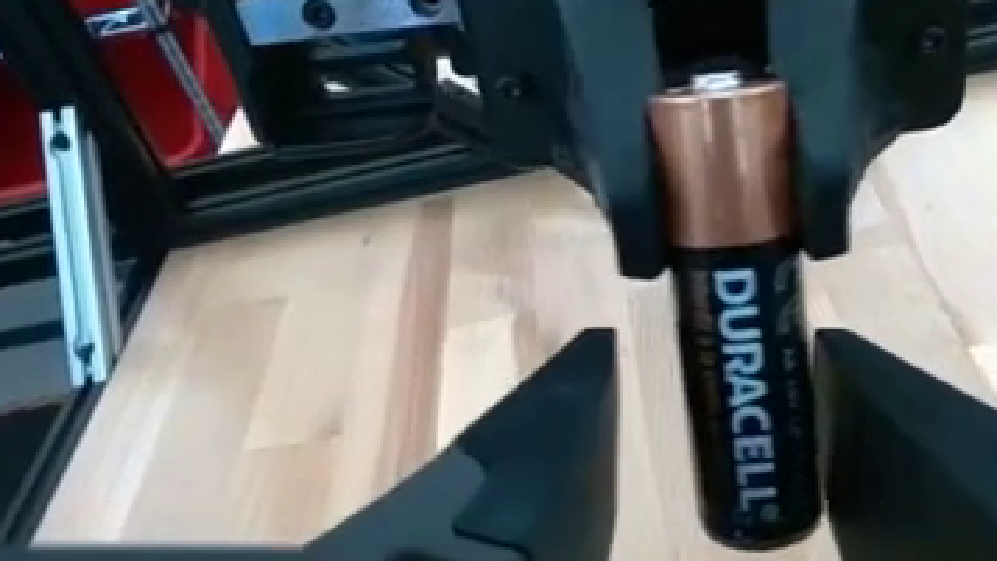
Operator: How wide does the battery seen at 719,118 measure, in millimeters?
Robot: 13 millimeters
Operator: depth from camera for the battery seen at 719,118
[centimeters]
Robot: 9.0 centimeters
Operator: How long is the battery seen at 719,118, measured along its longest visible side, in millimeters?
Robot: 52 millimeters
